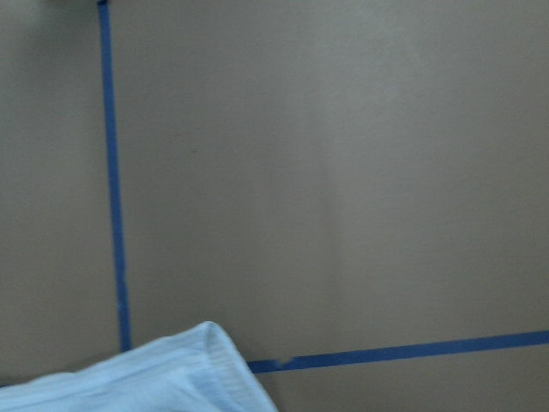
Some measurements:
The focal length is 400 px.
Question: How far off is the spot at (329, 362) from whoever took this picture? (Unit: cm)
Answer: approx. 31.1cm

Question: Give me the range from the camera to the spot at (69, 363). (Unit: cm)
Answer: approx. 33.3cm

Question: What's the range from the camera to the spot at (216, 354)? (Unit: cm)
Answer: approx. 32.0cm

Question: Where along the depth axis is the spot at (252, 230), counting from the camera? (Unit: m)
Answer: approx. 0.332m

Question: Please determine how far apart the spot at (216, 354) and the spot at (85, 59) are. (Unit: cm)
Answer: approx. 28.9cm

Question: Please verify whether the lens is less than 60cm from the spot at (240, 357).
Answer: yes

